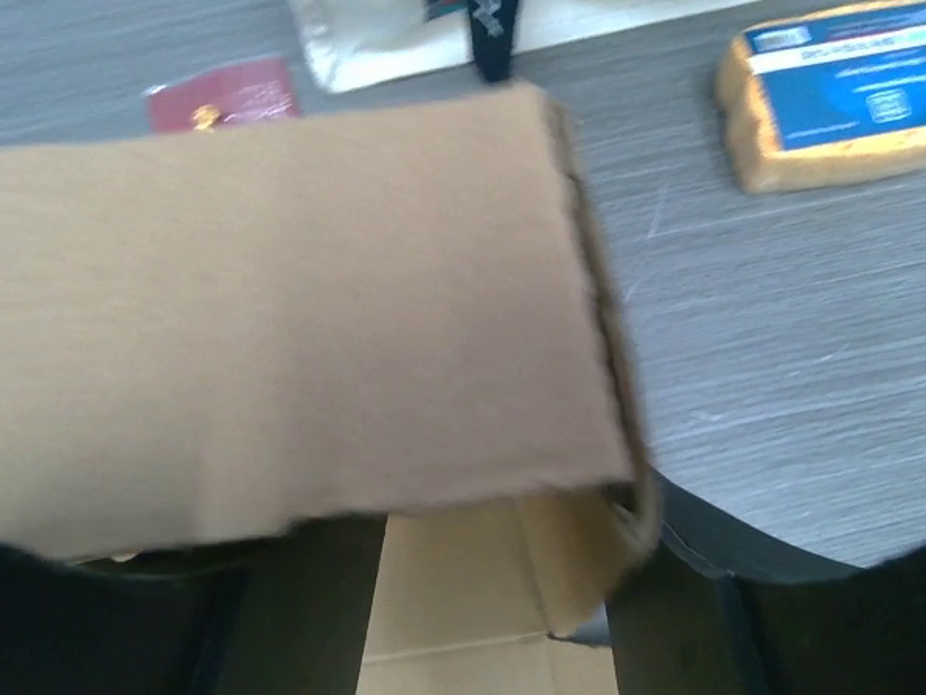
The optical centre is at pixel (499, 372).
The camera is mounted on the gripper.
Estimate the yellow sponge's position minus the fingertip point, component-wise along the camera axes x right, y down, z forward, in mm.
(154, -135, 102)
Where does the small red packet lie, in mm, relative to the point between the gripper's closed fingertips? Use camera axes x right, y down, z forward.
(-126, -154, 146)
